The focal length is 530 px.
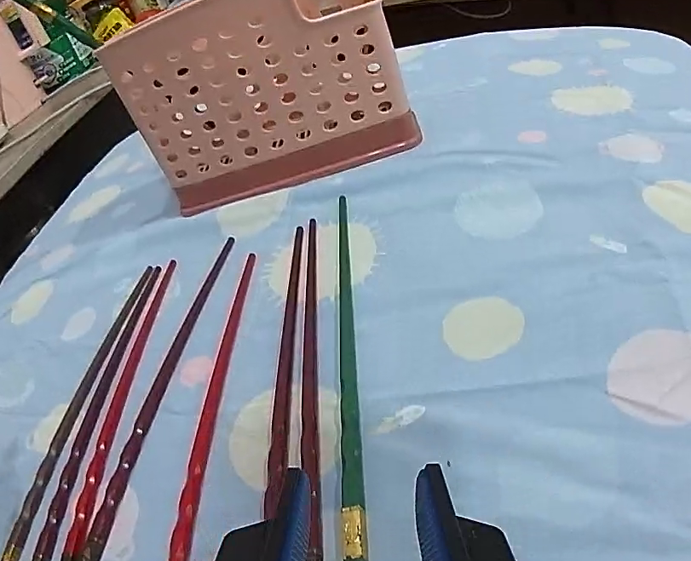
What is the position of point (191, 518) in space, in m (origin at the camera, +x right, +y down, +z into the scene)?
(-0.062, 0.092, 0.186)

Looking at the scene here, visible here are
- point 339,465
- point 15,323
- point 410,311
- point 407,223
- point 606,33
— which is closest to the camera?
point 339,465

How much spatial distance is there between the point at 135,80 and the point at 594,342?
1.020 ft

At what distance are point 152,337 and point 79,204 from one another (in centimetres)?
29.5

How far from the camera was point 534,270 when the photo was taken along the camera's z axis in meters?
0.232

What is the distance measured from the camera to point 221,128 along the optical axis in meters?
0.340

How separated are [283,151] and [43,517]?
26.8cm

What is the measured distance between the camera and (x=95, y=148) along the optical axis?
0.776 m

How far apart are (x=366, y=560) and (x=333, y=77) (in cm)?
27.7

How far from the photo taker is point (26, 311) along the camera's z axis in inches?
14.42

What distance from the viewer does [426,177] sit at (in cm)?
31.4

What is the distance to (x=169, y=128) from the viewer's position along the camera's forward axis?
340mm

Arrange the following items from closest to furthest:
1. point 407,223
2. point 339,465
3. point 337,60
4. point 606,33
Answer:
point 339,465, point 407,223, point 337,60, point 606,33

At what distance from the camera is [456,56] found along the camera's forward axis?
48.2 cm

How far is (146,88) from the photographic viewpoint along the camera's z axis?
1.048 feet

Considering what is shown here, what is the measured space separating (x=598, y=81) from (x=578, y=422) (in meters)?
0.316

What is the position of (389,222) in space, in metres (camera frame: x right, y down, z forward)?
(0.024, -0.032, 0.292)

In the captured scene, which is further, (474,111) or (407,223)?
(474,111)

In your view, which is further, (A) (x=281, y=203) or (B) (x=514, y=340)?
(A) (x=281, y=203)

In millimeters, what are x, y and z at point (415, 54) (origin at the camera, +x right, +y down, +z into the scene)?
(70, -239, 516)

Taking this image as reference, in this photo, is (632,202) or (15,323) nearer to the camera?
(632,202)

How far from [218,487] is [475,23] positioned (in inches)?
31.35

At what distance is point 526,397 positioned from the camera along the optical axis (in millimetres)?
186
